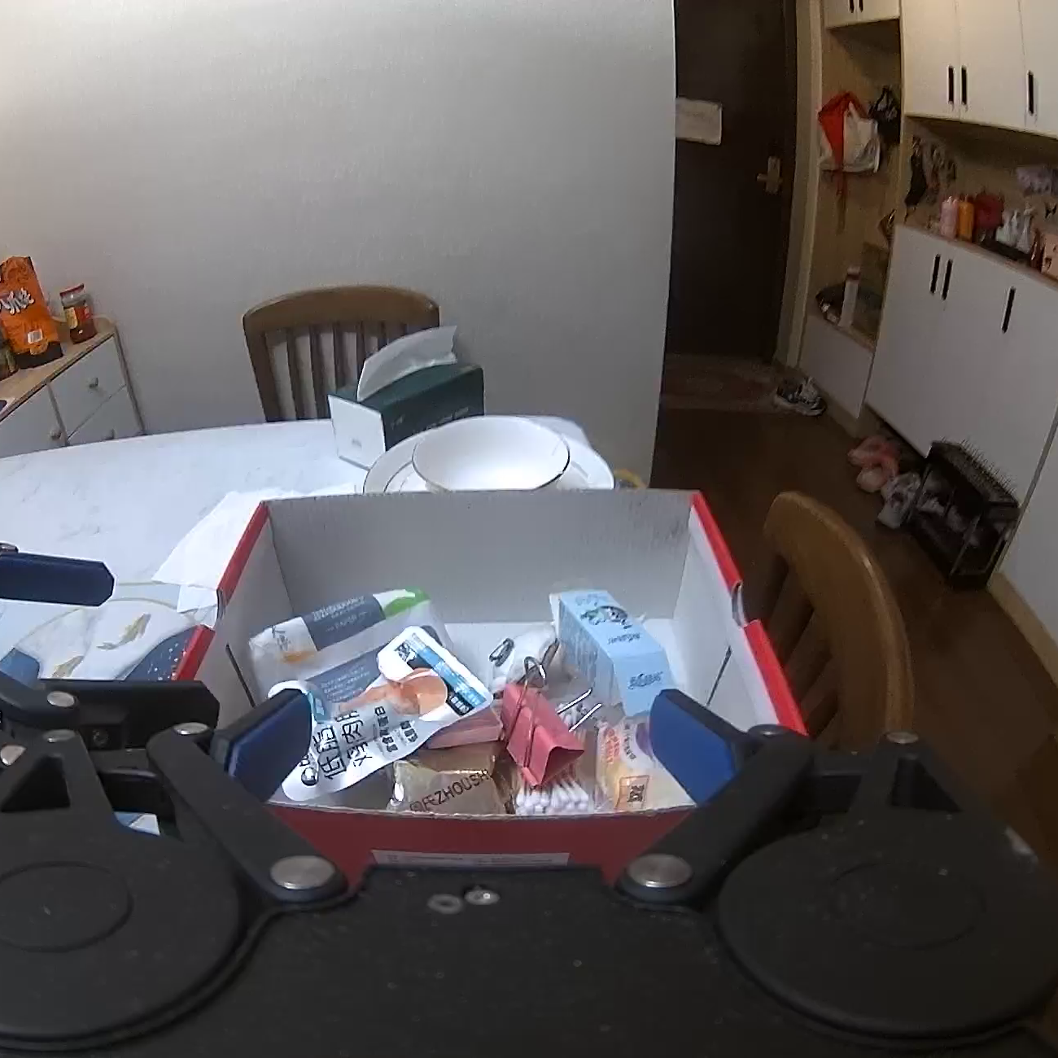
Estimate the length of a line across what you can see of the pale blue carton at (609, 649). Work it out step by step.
Physical size ≈ 4.3 cm
Edges: (578, 675), (643, 622)
Size in pixels = √((643 - 578)² + (675 - 622)²) = 84 px
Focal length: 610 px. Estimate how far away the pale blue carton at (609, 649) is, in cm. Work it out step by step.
Distance from the camera = focal length × physical size / size in pixels = 610 × 4.3 / 84 = 31.2 cm
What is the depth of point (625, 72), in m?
0.90
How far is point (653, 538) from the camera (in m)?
0.38
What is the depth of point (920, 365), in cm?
170.2
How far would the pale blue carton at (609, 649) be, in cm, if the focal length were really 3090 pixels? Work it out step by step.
Distance from the camera = focal length × physical size / size in pixels = 3090 × 4.3 / 84 = 158.2 cm
